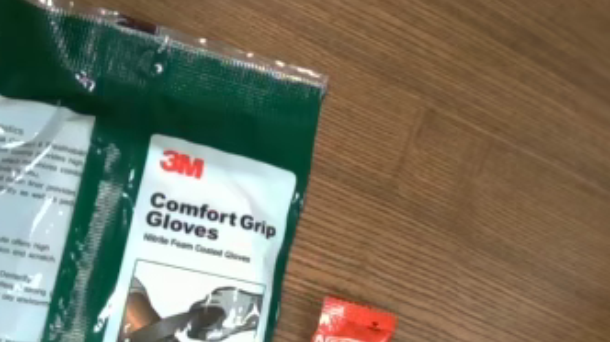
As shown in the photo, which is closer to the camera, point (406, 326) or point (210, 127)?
point (210, 127)

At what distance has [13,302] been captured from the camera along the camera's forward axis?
20.5cm

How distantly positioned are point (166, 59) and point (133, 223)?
0.067m

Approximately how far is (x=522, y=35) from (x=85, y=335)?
240 millimetres

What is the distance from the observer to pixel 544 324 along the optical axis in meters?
0.279

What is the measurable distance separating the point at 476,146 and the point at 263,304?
12.7 cm

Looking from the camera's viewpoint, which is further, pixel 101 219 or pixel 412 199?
pixel 412 199

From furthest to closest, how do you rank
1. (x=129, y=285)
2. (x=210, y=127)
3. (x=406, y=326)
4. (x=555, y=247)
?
(x=555, y=247), (x=406, y=326), (x=210, y=127), (x=129, y=285)

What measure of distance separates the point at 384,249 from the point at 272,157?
6.4 cm

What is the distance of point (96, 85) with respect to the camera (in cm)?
22.9

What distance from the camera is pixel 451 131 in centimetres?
27.8

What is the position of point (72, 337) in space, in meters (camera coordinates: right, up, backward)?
(-0.080, -0.058, -0.207)

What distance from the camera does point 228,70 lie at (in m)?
0.249

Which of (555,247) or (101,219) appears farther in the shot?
(555,247)

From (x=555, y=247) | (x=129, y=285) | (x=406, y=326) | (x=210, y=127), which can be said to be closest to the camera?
(x=129, y=285)

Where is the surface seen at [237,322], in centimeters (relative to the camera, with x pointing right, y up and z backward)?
(-2.5, -5.8, -22.6)

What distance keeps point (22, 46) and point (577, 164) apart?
0.833ft

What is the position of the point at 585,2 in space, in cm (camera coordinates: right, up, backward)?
(14.7, 8.8, -31.1)

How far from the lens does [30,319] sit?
205 mm

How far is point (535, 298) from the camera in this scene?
0.279 meters

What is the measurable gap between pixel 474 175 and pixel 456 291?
55 millimetres

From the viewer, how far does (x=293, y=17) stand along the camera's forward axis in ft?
0.865

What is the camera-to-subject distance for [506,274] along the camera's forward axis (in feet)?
0.907
